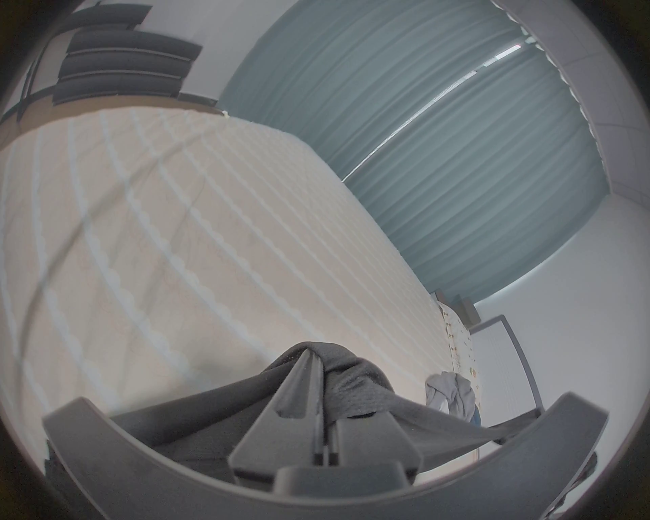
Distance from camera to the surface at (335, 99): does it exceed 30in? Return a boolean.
True
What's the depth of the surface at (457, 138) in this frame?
Around 36.1in.
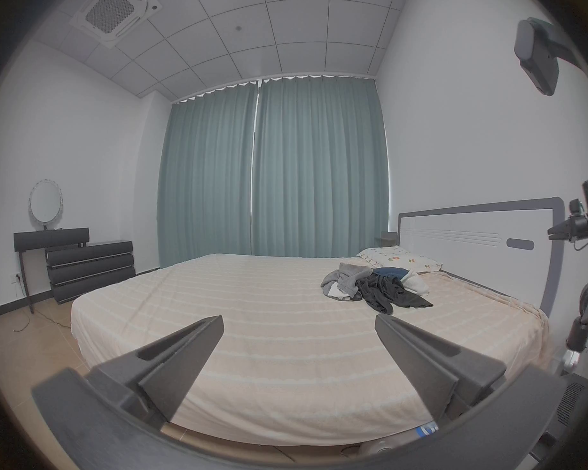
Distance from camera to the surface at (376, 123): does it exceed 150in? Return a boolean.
False
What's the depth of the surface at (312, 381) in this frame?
Around 10.9in.
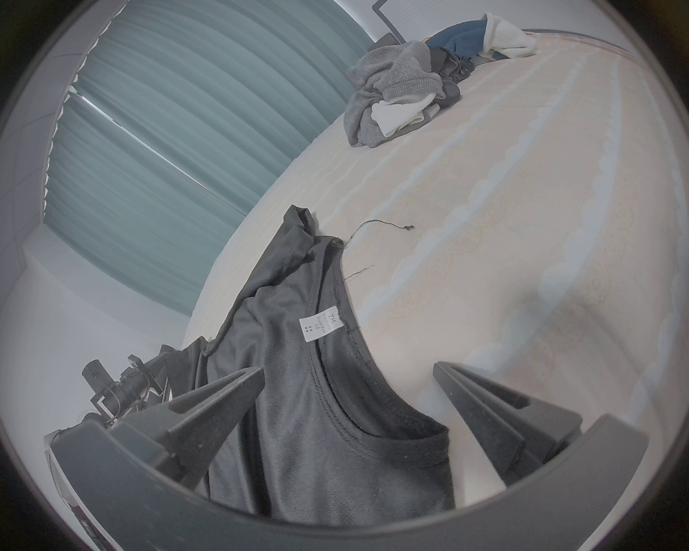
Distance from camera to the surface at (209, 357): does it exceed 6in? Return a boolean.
True
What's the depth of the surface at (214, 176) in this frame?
Around 45.4in.
